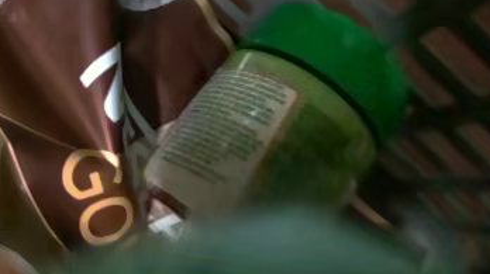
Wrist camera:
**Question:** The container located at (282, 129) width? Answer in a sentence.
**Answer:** The width of the container located at (282, 129) is 2.9 inches.

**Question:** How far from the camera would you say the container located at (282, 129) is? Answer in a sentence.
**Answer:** Judging by eye, the container located at (282, 129) is 5.7 inches from the camera.

